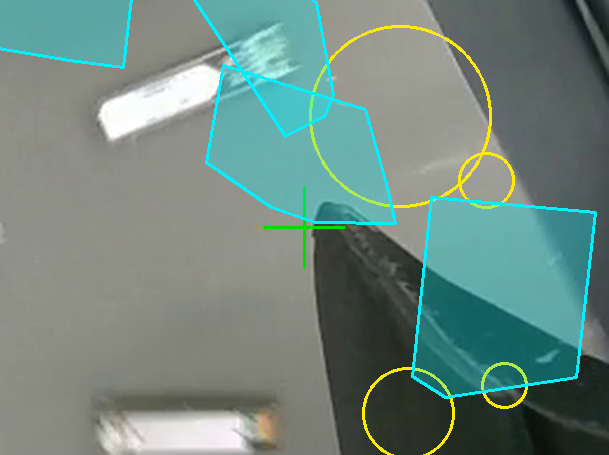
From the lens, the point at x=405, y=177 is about 27.1 centimetres away.
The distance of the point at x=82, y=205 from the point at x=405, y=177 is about 9.5 centimetres.
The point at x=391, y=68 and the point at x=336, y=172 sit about 3.4 centimetres from each other.
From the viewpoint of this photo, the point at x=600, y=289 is 28.8 centimetres away.
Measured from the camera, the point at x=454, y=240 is 27.9 centimetres away.
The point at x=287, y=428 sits 29.7 centimetres from the camera.
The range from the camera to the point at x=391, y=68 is 26.0 centimetres.
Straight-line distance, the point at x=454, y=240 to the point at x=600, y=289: 4.5 centimetres.
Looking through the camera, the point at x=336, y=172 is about 27.0 centimetres away.
